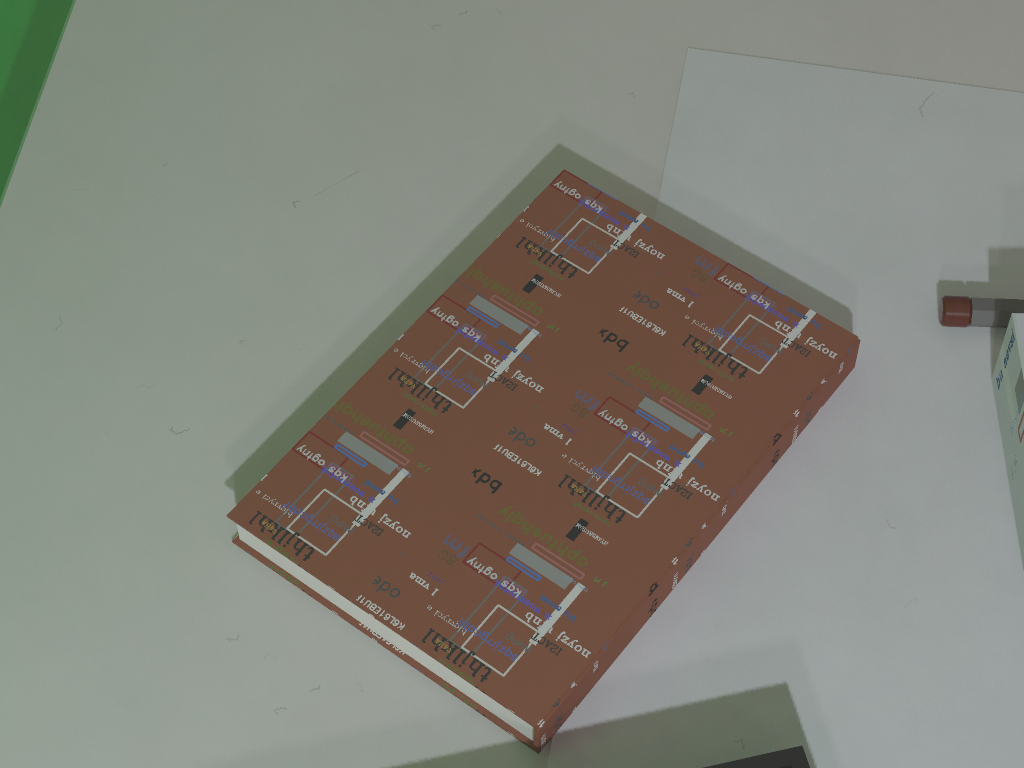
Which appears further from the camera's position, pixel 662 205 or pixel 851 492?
pixel 662 205

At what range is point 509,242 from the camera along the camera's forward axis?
0.731 meters

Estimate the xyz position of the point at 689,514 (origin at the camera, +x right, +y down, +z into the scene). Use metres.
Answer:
(0.055, 0.041, 0.669)

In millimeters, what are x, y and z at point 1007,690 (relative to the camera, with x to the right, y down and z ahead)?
(151, 93, 652)

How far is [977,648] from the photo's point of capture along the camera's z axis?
0.660 metres

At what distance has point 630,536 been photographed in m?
0.664

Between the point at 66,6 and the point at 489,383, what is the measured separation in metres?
0.398

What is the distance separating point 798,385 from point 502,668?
5.53 inches

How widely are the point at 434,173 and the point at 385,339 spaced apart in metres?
0.076

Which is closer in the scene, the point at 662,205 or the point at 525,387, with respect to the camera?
the point at 525,387

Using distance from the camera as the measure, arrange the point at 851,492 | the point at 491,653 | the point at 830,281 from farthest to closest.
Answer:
the point at 830,281 → the point at 851,492 → the point at 491,653

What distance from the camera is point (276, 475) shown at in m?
0.677

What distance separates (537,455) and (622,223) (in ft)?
0.327

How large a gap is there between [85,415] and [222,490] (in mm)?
56

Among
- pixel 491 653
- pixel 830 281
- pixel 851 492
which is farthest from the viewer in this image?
pixel 830 281

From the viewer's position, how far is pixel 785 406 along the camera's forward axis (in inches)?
27.24

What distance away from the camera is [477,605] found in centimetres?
65.0

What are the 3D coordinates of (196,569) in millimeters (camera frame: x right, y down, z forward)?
(-100, 59, 678)

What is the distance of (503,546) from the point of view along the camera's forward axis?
66.2 cm

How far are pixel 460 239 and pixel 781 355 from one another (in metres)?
0.125

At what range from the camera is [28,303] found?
739mm

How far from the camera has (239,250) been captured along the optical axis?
0.752 meters
